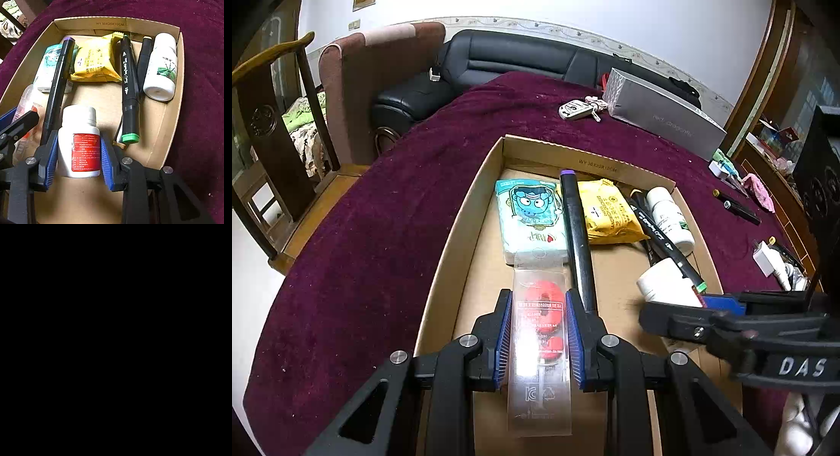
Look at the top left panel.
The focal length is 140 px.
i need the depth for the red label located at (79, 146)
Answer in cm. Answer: 9.2 cm
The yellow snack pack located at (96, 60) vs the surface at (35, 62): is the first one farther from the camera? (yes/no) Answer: no
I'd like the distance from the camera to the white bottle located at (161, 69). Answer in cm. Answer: 12.6 cm
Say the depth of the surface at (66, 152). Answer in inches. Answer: 3.6 in
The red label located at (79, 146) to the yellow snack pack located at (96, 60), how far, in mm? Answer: 95 mm
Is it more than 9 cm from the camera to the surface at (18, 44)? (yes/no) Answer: yes
